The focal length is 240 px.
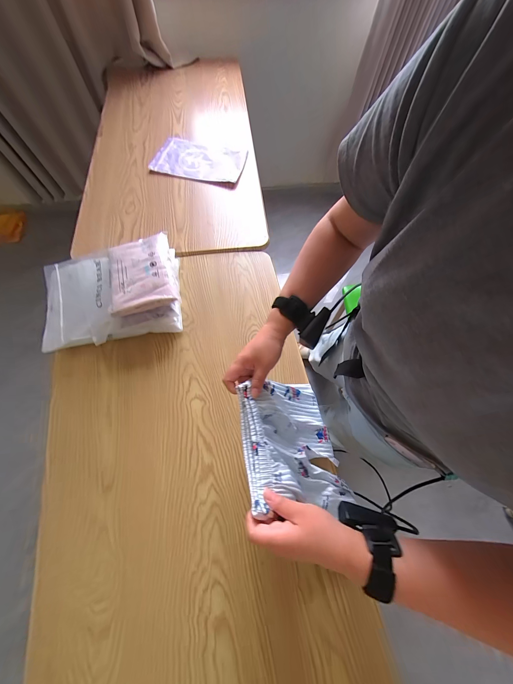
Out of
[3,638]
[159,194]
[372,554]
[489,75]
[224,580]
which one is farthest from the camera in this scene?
[3,638]

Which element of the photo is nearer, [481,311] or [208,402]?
[481,311]

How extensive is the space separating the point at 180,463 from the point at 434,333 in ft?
1.672

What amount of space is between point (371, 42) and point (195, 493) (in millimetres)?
1916

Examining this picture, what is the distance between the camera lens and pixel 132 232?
75.3cm

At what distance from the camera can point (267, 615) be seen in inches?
16.53

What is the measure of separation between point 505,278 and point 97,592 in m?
0.701

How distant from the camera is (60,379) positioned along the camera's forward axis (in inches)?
21.29

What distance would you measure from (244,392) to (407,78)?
36.1cm

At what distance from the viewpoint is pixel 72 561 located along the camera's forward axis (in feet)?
1.408

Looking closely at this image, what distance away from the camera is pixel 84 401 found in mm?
539

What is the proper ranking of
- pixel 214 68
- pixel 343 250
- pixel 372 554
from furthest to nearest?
pixel 214 68 > pixel 343 250 > pixel 372 554

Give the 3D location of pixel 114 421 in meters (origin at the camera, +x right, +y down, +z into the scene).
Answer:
(-0.322, 0.180, 0.542)

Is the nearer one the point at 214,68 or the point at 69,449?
the point at 69,449

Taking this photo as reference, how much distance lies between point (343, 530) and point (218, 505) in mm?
285

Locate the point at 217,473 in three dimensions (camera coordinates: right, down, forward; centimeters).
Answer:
(-8.1, 27.4, 50.2)

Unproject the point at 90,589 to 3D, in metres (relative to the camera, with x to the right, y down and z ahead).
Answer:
(-0.290, 0.432, 0.420)

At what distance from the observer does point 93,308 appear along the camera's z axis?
1.767 ft

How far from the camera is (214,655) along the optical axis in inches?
15.77

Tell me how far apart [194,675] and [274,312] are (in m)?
0.603

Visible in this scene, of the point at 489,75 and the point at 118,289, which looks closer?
the point at 489,75

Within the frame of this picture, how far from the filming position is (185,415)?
543mm

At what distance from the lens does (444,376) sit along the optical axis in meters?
0.191
